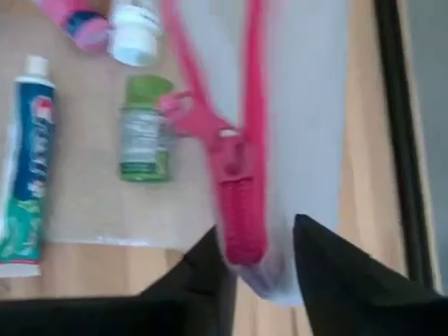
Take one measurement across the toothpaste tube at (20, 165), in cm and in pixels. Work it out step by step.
Physical span ~ 20.5 cm
Endpoints: (9, 277), (32, 56)
Apparent span = sqrt((32 - 9)**2 + (277 - 56)**2) = 222 px
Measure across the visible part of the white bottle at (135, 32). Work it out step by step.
Physical span ~ 4.4 cm
Endpoints: (112, 32), (160, 33)
Apparent span = sqrt((160 - 112)**2 + (33 - 32)**2) = 48 px
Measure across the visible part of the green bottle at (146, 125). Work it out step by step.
Physical span ~ 9.8 cm
Endpoints: (145, 181), (148, 75)
Apparent span = sqrt((148 - 145)**2 + (181 - 75)**2) = 106 px
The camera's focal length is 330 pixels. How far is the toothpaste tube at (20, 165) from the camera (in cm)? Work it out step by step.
Distance = focal length * physical span / apparent span = 330 * 20.5 / 222 = 30.5 cm
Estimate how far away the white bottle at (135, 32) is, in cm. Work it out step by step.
Distance = focal length * physical span / apparent span = 330 * 4.4 / 48 = 30.3 cm
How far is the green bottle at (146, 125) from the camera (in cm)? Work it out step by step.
Distance = focal length * physical span / apparent span = 330 * 9.8 / 106 = 30.5 cm
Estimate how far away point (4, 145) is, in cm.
31.5
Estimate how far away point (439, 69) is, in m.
1.260
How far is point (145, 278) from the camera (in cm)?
33.1
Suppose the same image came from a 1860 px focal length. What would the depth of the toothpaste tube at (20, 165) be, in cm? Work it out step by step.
Distance = focal length * physical span / apparent span = 1860 * 20.5 / 222 = 171.8 cm
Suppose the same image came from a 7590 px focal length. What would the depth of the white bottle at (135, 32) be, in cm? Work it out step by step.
Distance = focal length * physical span / apparent span = 7590 * 4.4 / 48 = 695.8 cm
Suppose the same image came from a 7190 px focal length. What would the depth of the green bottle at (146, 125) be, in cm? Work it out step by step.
Distance = focal length * physical span / apparent span = 7190 * 9.8 / 106 = 664.7 cm
